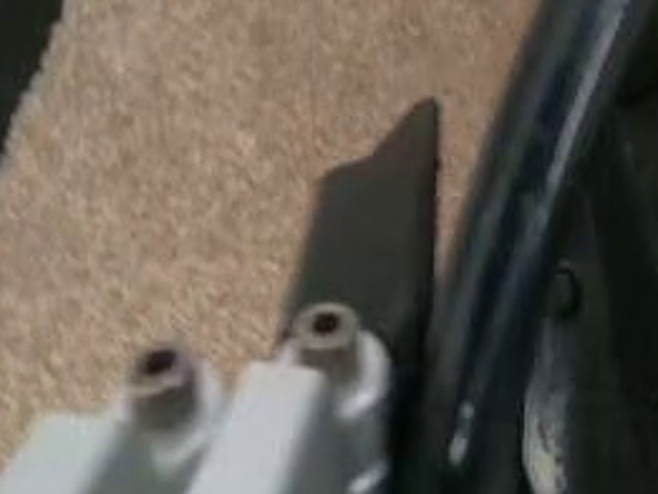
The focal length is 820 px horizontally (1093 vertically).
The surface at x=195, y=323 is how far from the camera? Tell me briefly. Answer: 36.6 centimetres from the camera.
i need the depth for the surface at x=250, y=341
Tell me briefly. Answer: 36.1 centimetres or so.
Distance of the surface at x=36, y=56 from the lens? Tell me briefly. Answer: Roughly 37.5 centimetres from the viewpoint.
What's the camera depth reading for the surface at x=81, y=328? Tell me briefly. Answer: About 37.7 centimetres.
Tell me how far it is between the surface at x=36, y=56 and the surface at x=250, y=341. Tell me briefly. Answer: approx 13.3 centimetres
